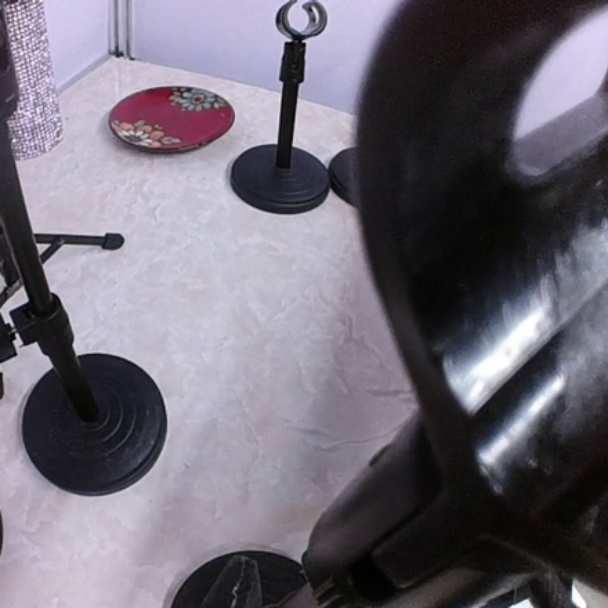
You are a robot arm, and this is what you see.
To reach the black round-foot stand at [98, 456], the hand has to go left.
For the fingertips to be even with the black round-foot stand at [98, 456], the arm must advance eighteen centimetres.
